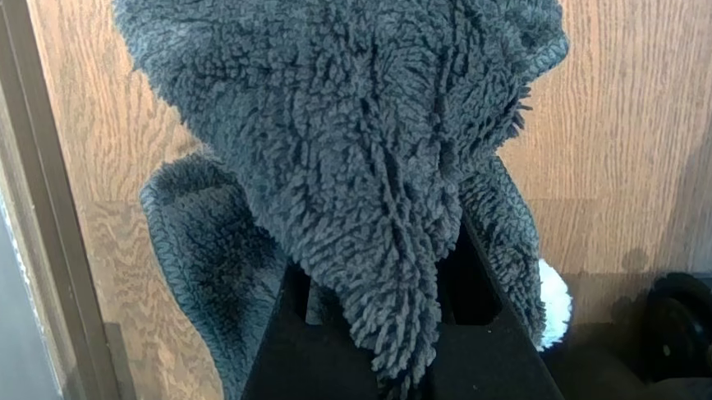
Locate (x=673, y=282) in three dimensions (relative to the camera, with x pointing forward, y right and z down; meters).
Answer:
(0.535, 0.306, 0.080)

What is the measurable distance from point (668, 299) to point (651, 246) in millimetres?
55

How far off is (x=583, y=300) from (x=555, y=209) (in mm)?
116

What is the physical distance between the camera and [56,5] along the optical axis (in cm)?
42.5

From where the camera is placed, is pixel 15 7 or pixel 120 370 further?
pixel 120 370

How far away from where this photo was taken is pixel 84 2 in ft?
1.393

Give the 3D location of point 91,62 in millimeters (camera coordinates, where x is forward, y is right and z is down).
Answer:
(446, -227, -118)

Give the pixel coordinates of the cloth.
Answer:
(336,92)

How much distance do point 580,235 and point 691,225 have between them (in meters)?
0.106

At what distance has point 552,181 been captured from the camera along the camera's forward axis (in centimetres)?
51.4

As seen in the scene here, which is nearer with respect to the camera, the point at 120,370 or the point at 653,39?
the point at 653,39

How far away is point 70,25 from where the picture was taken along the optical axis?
17.01 inches

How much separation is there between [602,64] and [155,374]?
1.821 ft

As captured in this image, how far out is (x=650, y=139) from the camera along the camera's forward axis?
19.64 inches

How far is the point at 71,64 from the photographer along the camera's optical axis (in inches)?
17.57

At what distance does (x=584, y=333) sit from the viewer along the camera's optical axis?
23.30 inches

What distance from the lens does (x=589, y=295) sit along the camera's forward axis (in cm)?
57.1
